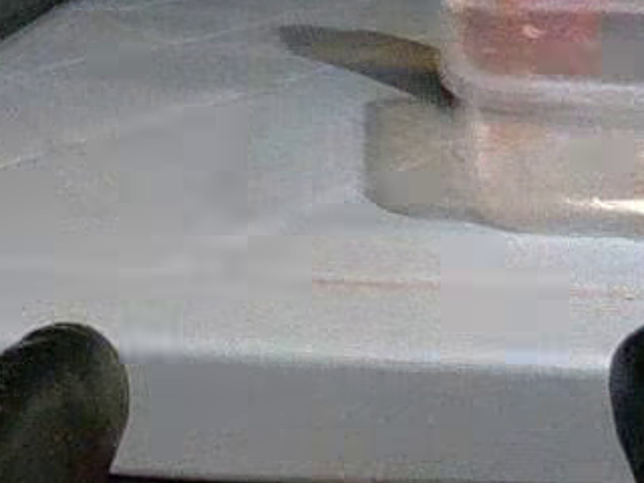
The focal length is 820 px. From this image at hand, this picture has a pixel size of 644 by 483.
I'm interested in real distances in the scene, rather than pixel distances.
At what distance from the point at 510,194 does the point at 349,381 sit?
86 mm

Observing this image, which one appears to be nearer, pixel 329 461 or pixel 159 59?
pixel 329 461

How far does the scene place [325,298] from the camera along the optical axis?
0.649 feet

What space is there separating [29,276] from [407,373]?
0.327 feet

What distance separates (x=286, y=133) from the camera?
30.8 cm

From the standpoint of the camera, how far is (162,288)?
203 mm

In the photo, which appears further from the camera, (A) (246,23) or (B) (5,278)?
(A) (246,23)

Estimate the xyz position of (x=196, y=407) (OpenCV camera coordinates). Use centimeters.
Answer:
(-2.9, 3.8, 18.6)

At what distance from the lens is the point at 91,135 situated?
1.009ft

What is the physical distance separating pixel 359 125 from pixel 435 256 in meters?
0.110

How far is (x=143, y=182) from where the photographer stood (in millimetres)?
265

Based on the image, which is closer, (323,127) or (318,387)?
(318,387)

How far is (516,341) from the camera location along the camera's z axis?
18.2 centimetres

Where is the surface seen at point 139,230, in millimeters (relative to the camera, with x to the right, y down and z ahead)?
(-51, -3, 232)

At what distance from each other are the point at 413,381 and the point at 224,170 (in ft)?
0.396

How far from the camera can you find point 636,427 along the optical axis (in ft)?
0.305

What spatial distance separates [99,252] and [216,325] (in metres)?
0.050

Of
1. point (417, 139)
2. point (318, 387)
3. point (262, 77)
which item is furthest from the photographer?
point (262, 77)

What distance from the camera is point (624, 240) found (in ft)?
0.745

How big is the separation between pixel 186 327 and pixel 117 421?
0.086 meters

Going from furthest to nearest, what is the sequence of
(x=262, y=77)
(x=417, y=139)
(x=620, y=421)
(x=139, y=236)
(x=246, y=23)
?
(x=246, y=23) → (x=262, y=77) → (x=417, y=139) → (x=139, y=236) → (x=620, y=421)

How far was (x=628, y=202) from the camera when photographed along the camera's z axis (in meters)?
0.233

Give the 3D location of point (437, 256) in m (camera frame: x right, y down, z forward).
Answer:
(0.030, 0.004, 0.217)
